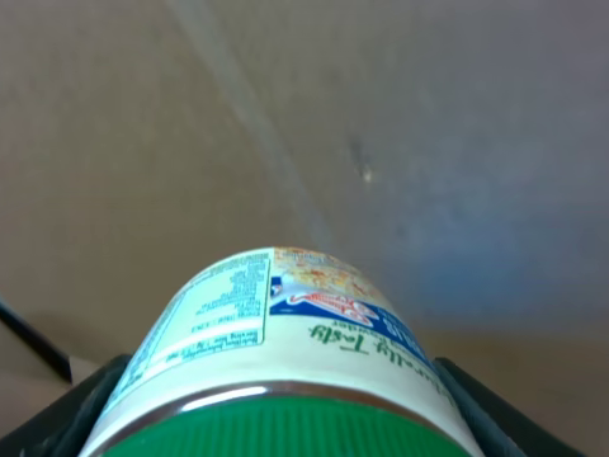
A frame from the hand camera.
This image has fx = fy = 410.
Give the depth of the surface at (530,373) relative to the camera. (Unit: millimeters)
The surface at (530,373) sits about 201 mm away.
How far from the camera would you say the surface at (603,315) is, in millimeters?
Estimated at 165 mm.
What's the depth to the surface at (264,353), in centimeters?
That's 6.5 cm.
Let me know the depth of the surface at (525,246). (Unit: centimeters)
Around 15.9 cm.
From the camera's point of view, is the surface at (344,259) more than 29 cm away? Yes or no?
No.
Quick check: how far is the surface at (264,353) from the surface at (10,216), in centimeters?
Straight line: 35.6 cm.
